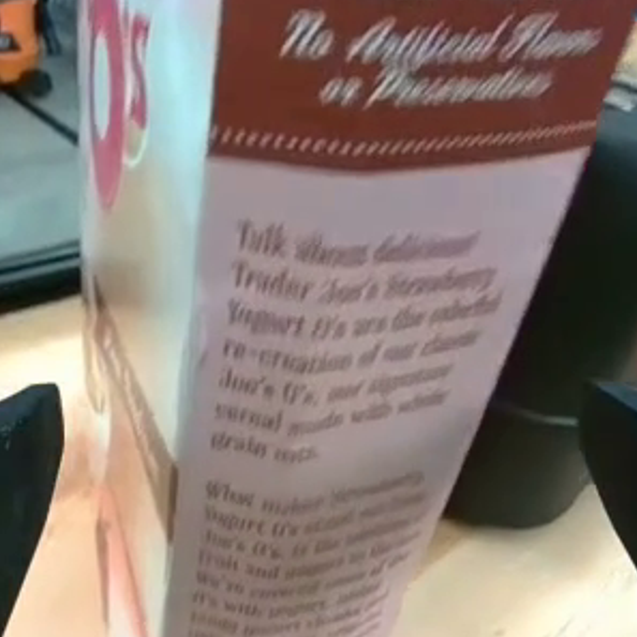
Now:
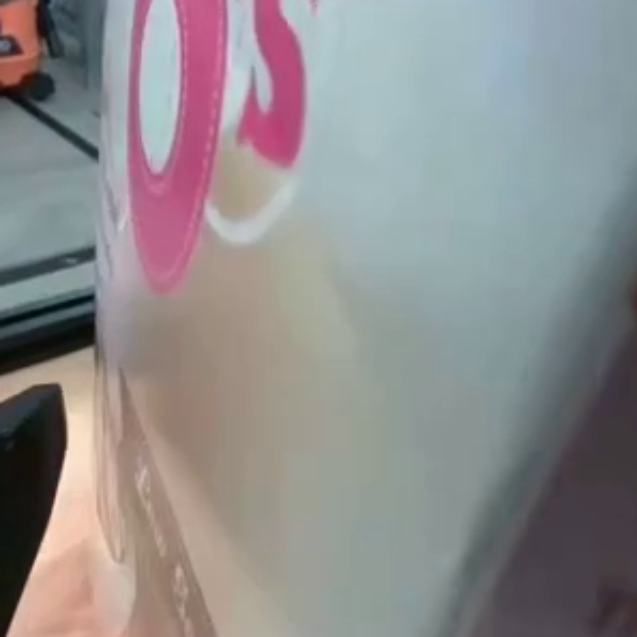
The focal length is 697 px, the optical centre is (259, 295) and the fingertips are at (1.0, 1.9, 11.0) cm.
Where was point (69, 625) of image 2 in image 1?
[75, 485]
